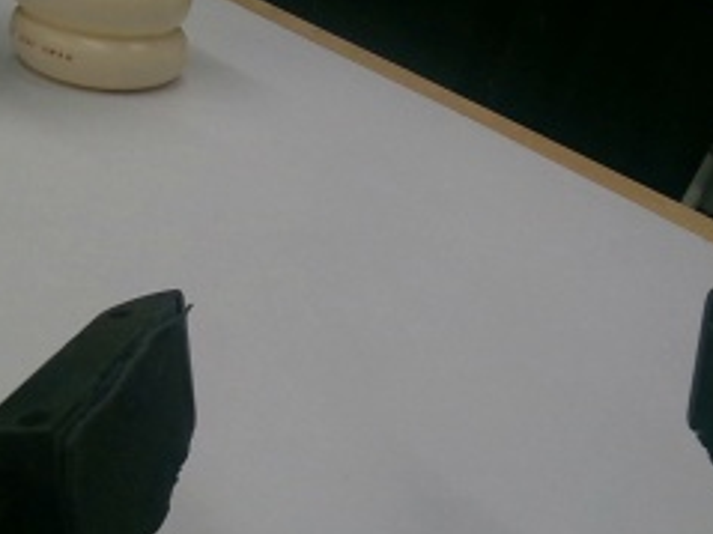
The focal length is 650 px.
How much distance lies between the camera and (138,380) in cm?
7.9

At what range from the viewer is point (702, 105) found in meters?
1.522

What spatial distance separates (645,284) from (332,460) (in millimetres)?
220

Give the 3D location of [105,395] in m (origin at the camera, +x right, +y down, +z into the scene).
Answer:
(-0.027, 0.014, 0.072)

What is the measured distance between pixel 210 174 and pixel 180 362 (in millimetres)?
261

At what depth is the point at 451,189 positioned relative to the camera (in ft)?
1.281

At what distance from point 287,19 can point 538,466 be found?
55.7 centimetres

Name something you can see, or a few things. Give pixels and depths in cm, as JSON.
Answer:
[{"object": "pot", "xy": [102, 7], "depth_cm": 36.7}]

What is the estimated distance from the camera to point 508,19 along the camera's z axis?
5.513ft

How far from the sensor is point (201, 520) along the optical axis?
0.179 m

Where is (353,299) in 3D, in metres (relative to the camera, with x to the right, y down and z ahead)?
(-0.001, 0.014, 0.277)

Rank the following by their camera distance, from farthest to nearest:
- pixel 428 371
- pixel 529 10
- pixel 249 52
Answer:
pixel 529 10 → pixel 249 52 → pixel 428 371

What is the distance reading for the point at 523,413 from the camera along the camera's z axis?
0.240 meters

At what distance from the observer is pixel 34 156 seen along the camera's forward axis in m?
0.318

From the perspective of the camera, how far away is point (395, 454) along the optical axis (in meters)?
0.212

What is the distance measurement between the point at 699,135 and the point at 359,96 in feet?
4.489

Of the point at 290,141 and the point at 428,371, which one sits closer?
the point at 428,371

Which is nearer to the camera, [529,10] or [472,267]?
[472,267]
